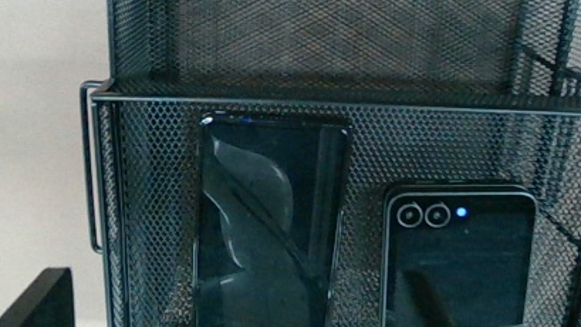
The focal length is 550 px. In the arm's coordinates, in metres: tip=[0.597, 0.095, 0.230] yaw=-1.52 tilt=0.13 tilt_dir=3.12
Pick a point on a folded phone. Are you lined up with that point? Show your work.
Folded phone: pixel (458, 259)
Spot straight below the gripper: (252, 163)
Gap right in the image ~ 0.100 m
Gap up in the image ~ -0.050 m
Image right, in the arm's axes = (cos(yaw), sin(yaw)) = (cos(-1.52), sin(-1.52)) = (0.051, -0.999)
Image up, in the arm's axes = (-sin(yaw), cos(yaw)) = (0.999, 0.051)
Move = gap right * image right + gap up * image up = 0.100 * (0.051, -0.999) + (-0.050) * (0.999, 0.051) = (-0.045, -0.102) m
Target = tip + move = (0.597, 0.095) + (-0.045, -0.102) = (0.552, -0.007) m
Length of the move = sqrt((-0.045)**2 + (-0.102)**2) = 0.111 m
Lined up (within 0.02 m)? 0.111 >= 0.02, so no
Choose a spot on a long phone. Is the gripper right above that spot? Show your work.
Long phone: pixel (266, 253)
Spot straight below the gripper: (252, 163)
Gap right in the image ~ 0.006 m
Gap up in the image ~ -0.047 m
Image right, in the arm's axes = (cos(yaw), sin(yaw)) = (cos(-1.52), sin(-1.52)) = (0.051, -0.999)
Image up, in the arm's axes = (-sin(yaw), cos(yaw)) = (0.999, 0.051)
Move = gap right * image right + gap up * image up = 0.006 * (0.051, -0.999) + (-0.047) * (0.999, 0.051) = (-0.047, -0.008) m
Target = tip + move = (0.597, 0.095) + (-0.047, -0.008) = (0.550, 0.087) m
Length of the move = sqrt((-0.047)**2 + (-0.008)**2) = 0.048 m
Lined up (within 0.02 m)? 0.048 >= 0.02, so no
